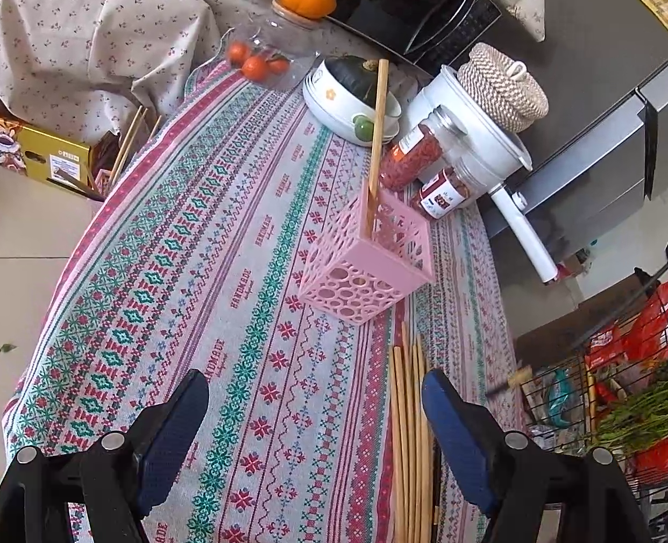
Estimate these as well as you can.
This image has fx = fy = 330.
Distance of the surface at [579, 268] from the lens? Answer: 2119 mm.
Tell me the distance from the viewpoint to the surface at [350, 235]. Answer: 244 mm.
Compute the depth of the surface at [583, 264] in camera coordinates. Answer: 2093 mm.
